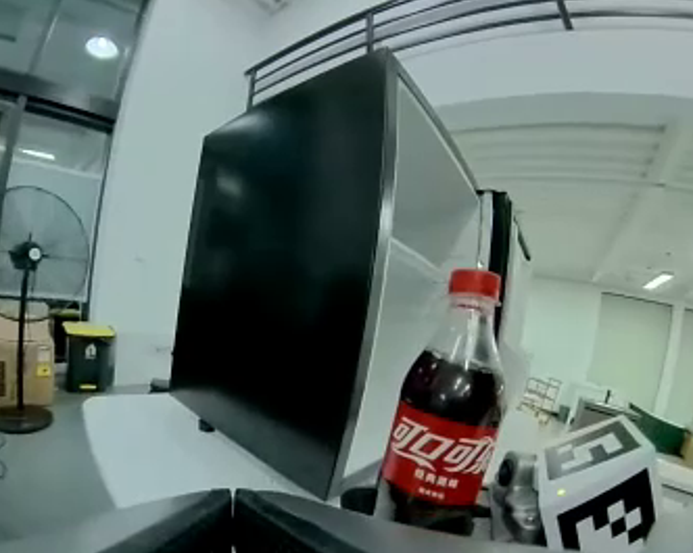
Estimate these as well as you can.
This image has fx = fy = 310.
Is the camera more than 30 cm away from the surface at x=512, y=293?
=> Yes.
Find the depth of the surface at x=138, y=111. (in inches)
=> 98.5
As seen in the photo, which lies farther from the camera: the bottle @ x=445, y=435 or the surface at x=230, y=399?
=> surface at x=230, y=399
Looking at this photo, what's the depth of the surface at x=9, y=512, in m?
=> 0.522
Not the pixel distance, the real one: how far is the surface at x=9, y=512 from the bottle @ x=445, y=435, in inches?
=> 61.7
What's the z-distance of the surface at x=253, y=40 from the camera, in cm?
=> 360.2
